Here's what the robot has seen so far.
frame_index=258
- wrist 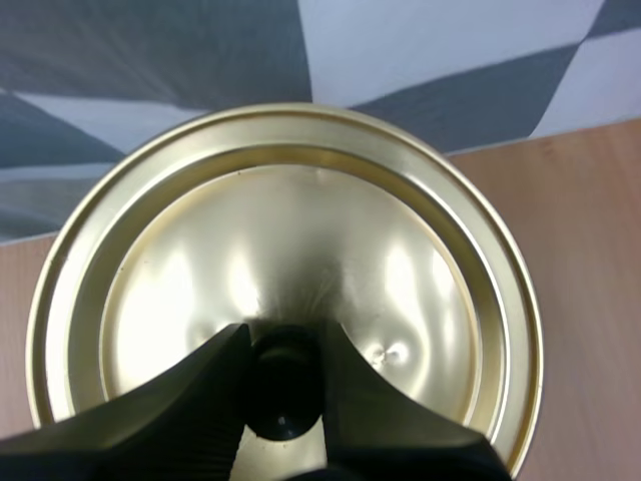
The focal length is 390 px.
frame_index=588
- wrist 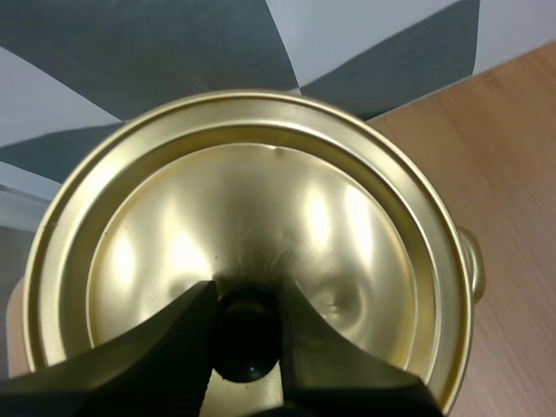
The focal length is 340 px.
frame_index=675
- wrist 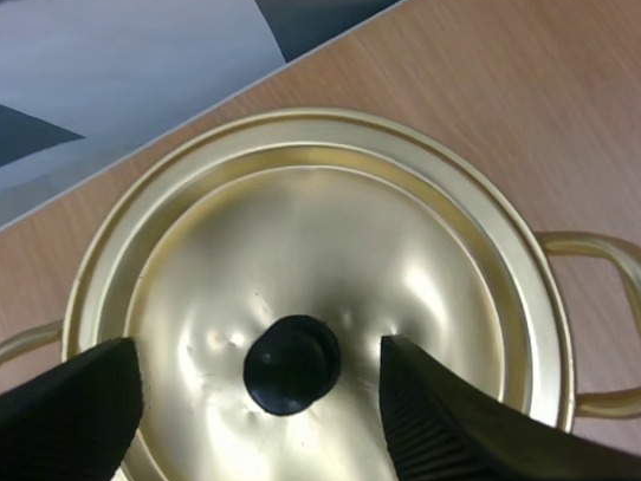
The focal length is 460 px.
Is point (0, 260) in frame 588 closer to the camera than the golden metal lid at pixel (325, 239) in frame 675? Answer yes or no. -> No.
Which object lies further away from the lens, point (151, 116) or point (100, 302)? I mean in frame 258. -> Point (151, 116).
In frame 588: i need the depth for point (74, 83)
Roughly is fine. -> Approx. 24 centimeters.
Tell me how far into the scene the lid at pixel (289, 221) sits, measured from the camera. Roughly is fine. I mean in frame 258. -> Approx. 15 centimeters.
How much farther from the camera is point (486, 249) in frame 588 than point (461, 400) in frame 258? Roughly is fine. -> 13 centimeters.
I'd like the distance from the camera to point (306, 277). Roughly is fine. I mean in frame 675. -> Approx. 17 centimeters.
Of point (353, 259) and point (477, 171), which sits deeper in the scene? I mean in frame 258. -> Point (477, 171).
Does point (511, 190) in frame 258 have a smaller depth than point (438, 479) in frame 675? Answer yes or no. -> No.
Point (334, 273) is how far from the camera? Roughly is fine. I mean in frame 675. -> Approx. 17 centimeters.
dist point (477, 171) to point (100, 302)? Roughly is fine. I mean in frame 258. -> Approx. 25 centimeters.
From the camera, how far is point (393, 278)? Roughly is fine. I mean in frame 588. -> Approx. 15 centimeters.
